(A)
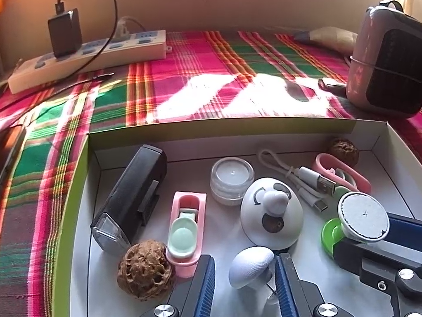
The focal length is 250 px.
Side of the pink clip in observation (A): right.
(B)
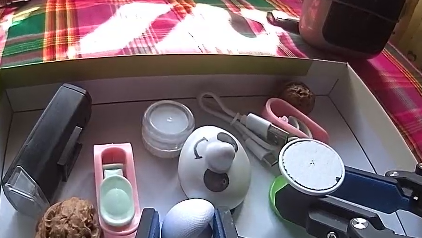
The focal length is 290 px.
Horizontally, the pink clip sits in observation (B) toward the right.
